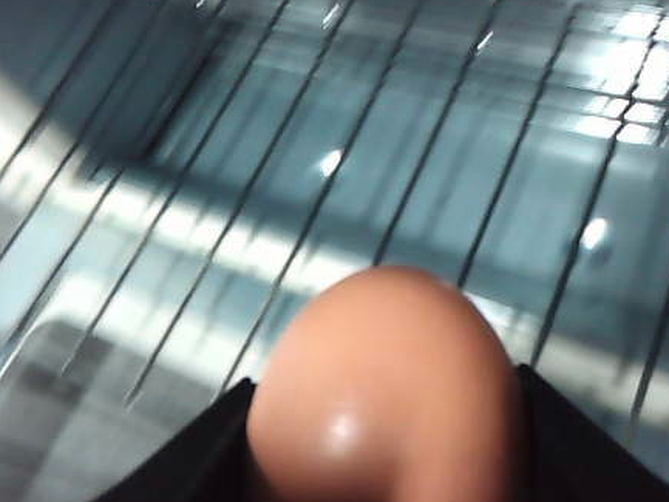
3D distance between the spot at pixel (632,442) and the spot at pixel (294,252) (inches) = 4.6
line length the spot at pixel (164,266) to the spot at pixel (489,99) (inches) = 5.4
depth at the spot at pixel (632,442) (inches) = 7.2
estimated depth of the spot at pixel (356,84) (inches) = 11.0
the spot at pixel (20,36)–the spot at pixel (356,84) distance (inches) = 4.7
